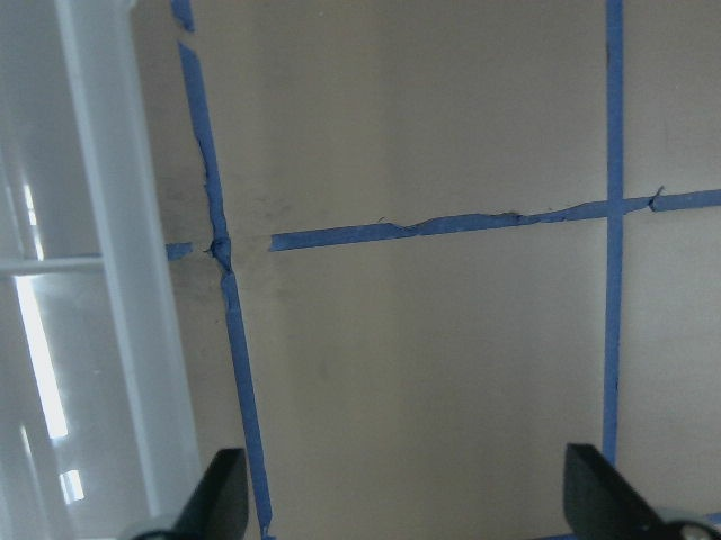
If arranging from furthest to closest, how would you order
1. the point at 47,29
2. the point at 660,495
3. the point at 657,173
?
1. the point at 660,495
2. the point at 657,173
3. the point at 47,29

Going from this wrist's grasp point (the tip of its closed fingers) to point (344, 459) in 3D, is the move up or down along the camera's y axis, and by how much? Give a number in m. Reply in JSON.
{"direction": "down", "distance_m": 0.068}

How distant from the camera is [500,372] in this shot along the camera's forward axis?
0.338 metres

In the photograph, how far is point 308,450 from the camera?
34.3 cm

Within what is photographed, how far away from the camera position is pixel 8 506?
33.9cm

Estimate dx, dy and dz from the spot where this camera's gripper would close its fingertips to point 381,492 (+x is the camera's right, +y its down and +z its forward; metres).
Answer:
(-0.001, 0.094, 0.194)

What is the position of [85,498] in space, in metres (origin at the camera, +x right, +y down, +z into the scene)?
(-0.185, 0.153, 0.341)

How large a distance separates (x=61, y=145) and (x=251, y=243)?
0.116 m

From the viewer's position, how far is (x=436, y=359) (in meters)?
0.333

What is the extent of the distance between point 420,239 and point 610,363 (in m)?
0.153

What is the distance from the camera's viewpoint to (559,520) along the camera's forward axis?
1.210ft

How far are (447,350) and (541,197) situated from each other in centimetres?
11.1

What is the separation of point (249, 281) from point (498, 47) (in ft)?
0.644

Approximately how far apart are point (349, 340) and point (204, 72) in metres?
0.176

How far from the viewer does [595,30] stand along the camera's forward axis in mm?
292

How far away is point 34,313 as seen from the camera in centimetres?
30.9

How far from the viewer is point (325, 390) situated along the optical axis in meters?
0.333

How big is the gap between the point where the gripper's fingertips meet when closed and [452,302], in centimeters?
17.4

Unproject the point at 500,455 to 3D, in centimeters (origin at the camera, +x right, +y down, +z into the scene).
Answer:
(9.0, 12.8, 35.3)

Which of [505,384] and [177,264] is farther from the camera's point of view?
[505,384]

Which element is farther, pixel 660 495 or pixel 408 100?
pixel 660 495

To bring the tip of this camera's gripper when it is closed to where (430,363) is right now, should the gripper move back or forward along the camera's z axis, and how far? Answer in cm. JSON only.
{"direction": "forward", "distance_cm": 17.4}

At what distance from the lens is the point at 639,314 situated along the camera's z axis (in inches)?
13.17

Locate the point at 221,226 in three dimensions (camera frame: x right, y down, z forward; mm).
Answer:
(-85, -23, 304)

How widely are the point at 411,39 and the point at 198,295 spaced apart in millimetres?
192

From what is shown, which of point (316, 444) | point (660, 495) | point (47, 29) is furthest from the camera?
point (660, 495)
